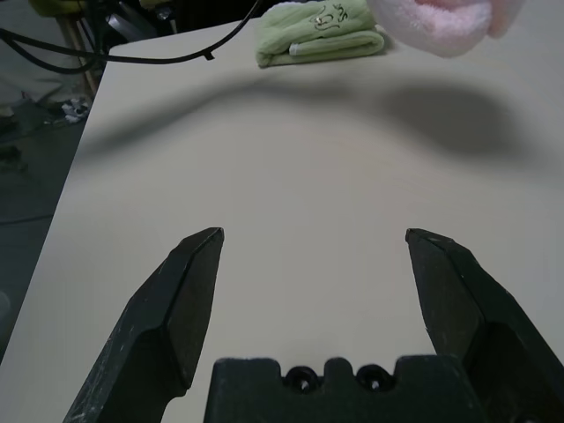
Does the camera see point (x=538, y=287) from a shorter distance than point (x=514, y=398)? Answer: Nope
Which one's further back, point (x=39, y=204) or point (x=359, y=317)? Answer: Point (x=39, y=204)
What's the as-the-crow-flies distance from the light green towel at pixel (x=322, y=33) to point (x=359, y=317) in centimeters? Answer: 40.3 centimeters
